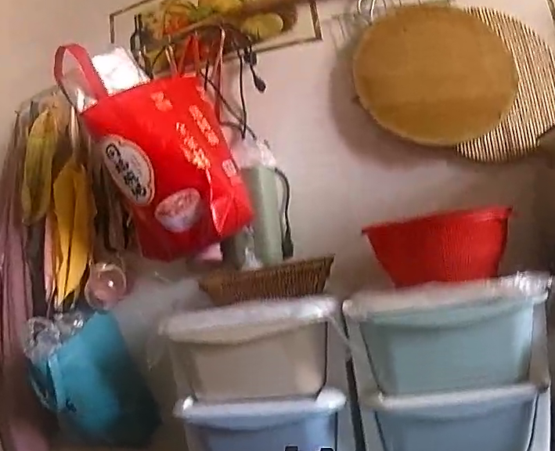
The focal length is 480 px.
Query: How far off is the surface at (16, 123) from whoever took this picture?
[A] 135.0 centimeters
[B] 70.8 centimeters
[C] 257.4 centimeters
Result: A
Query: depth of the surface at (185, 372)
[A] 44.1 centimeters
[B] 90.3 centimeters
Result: B
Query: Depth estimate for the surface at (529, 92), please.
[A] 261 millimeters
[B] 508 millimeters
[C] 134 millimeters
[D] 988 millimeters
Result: D
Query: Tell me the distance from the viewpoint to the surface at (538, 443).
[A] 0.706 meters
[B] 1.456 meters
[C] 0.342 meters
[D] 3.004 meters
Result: A
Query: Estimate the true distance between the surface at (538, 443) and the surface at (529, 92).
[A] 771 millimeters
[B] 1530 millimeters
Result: A
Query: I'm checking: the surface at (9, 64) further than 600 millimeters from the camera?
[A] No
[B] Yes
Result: B
